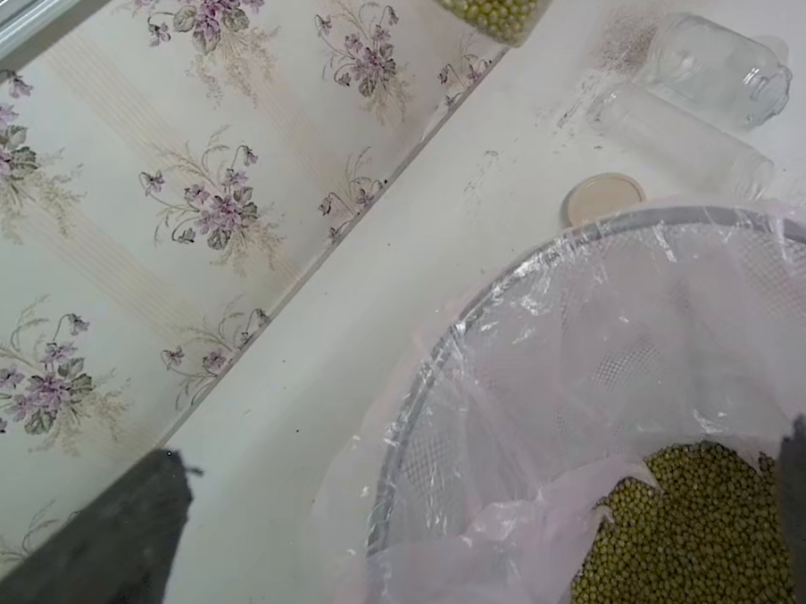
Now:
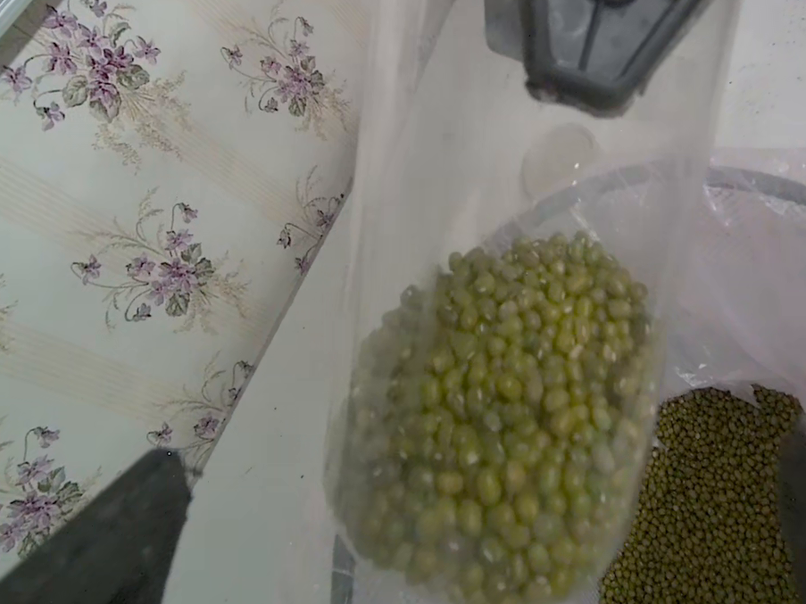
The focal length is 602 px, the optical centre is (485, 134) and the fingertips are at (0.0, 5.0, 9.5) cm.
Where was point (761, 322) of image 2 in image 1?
[798, 377]
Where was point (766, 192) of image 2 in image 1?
out of view
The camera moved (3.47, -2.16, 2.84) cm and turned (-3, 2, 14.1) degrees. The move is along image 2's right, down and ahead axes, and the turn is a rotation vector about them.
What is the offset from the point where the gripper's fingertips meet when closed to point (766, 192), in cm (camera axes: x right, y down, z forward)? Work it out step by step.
In image 1: out of view, so can't triangulate
Estimated depth ~ 21.2 cm
Right of the camera = (x - centre x) * depth / focal length = (766 - 485) * 21.2 / 602 = 9.9 cm
Down from the camera = (y - centre y) * depth / focal length = (192 - 134) * 21.2 / 602 = 2.0 cm
Offset = (right, down, depth) - fingertips = (9.9, 2.0, 21.2) - (0.0, 5.0, 9.5) = (9.9, -3.0, 11.7) cm
Would the fingertips close on that exact spot? no
